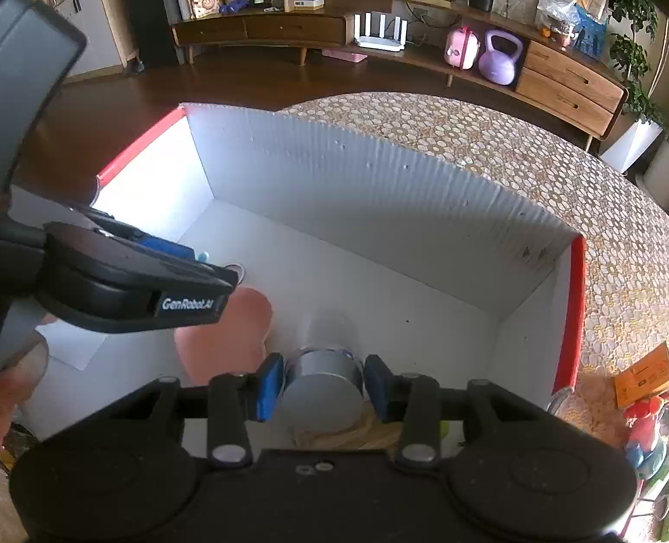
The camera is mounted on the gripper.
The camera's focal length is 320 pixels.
[INFO] pixel [271, 429] depth value: 176 mm
[INFO] 3D dist pixel [112, 522] to pixel [288, 232]: 239 mm
[INFO] pixel [478, 414] camera distance: 68 mm
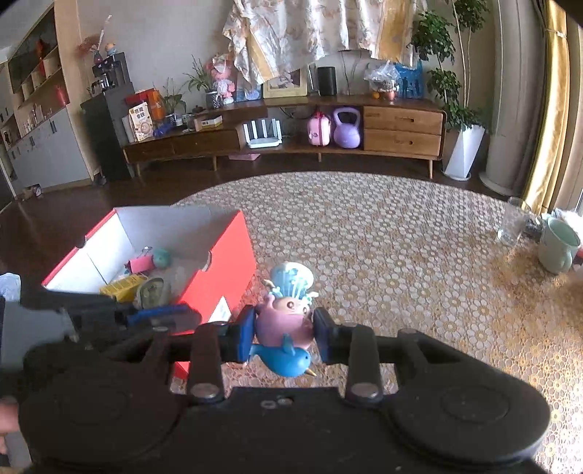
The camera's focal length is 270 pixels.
[INFO] pixel [274, 136] depth value: 1858 mm
[INFO] 3D dist pixel [355, 110] to pixel [274, 136]: 633 mm
[INFO] pixel [99, 224] camera distance: 404 mm
